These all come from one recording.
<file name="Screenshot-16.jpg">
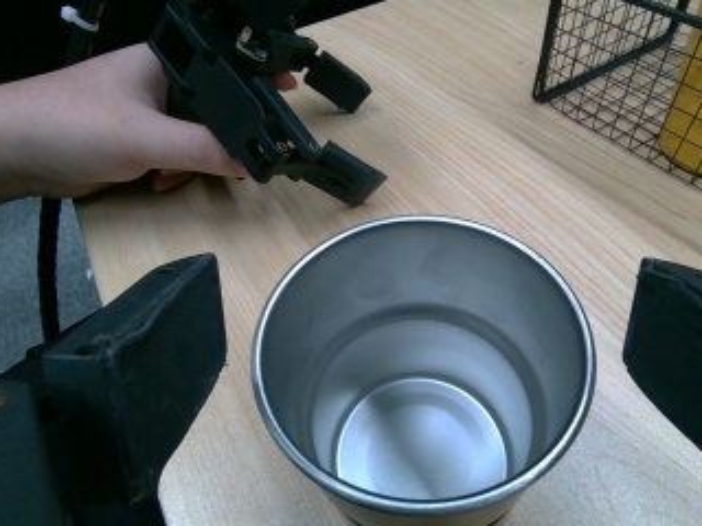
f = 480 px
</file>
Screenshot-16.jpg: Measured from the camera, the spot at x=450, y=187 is 26.9 centimetres away.
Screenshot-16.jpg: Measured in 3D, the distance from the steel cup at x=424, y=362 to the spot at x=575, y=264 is 10.5 centimetres.
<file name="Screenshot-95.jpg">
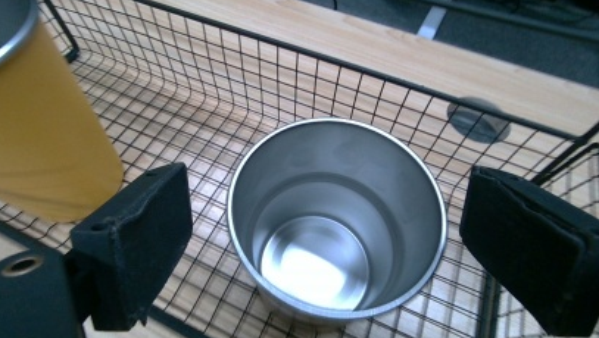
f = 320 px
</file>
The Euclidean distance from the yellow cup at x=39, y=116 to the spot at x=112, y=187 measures 7.3 centimetres.
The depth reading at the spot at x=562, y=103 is 26.7 centimetres.
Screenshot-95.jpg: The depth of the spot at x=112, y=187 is 20.0 centimetres.
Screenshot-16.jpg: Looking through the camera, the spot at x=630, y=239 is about 22.7 centimetres away.
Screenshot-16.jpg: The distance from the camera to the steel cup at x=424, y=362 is 16.7 centimetres.
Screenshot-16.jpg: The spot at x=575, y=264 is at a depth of 22.2 centimetres.
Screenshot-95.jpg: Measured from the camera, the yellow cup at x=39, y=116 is 13.6 centimetres away.
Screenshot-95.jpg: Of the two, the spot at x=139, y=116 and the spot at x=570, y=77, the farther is the spot at x=570, y=77.
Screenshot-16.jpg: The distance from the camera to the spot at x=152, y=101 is 25.3 centimetres.
